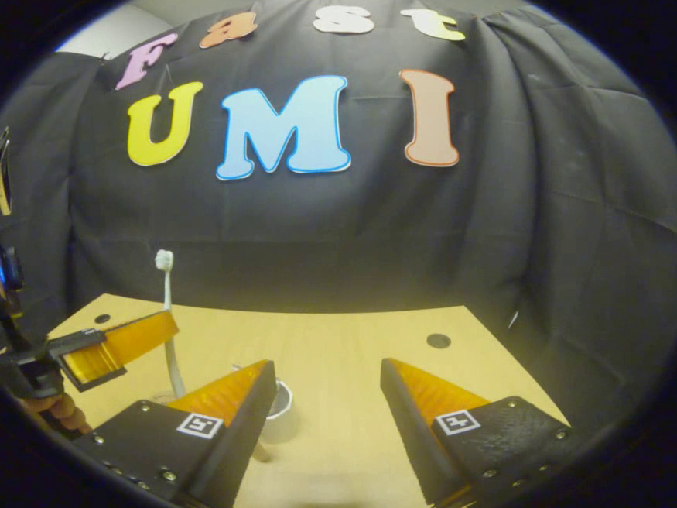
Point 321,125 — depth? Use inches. Roughly 20.8 in from the viewpoint.
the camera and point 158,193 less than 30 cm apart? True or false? false
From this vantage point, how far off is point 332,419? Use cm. Its depth is about 27.2 cm.
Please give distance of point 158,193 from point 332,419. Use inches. approx 30.0 in
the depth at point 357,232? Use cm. It's about 58.4 cm away.
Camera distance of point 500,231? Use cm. 57.5 cm or so.
